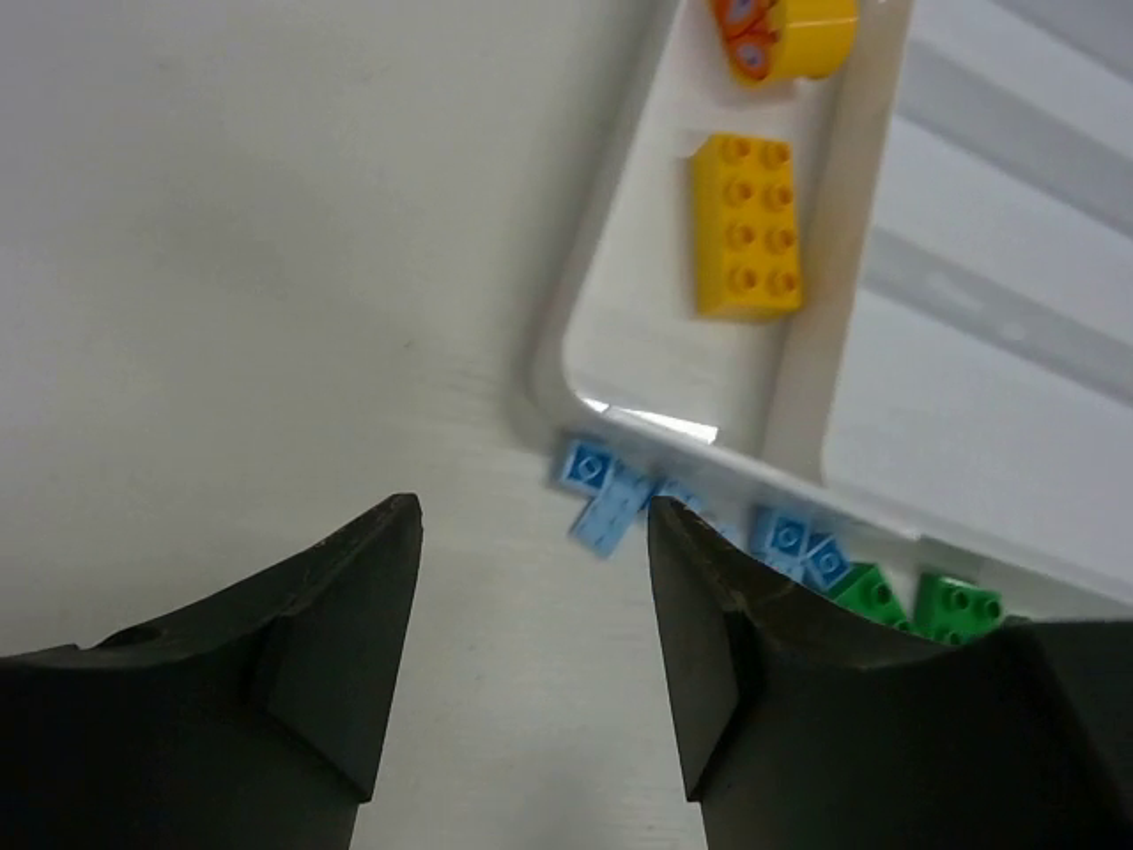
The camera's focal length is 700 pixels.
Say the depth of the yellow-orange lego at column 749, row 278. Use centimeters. That's 24.7 centimeters.
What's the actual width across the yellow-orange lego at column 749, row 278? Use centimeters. 3.6 centimeters wide.
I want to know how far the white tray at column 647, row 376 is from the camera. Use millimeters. About 253 millimeters from the camera.
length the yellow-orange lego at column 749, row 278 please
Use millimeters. Probably 65 millimeters.
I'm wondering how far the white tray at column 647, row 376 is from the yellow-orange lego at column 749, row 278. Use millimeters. About 50 millimeters.
